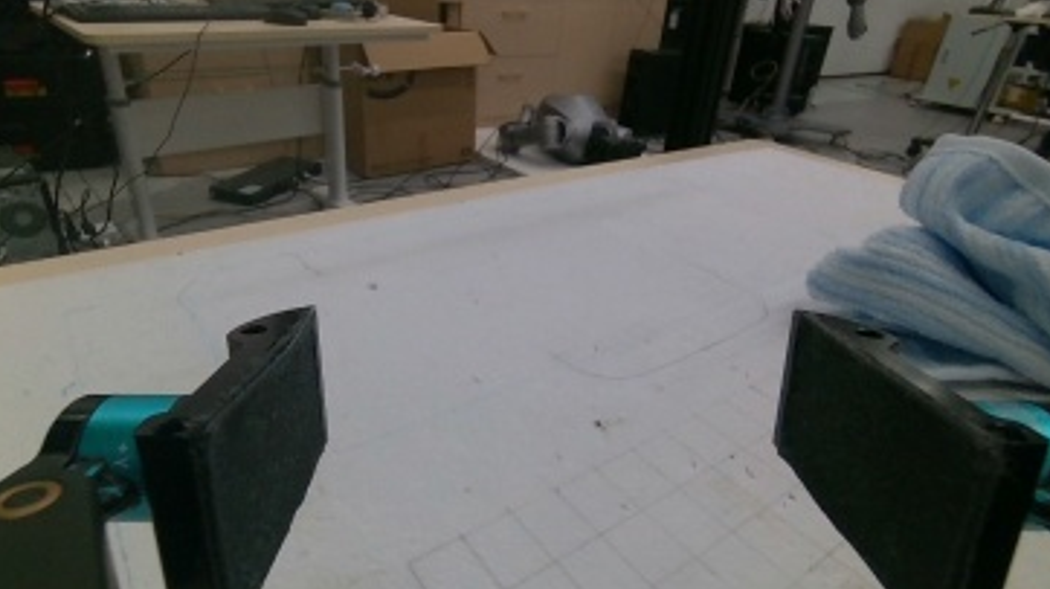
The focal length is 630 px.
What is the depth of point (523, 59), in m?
2.882
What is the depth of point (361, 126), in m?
2.343
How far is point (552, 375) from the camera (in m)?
0.286
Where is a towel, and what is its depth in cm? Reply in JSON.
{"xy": [984, 279], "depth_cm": 29.4}
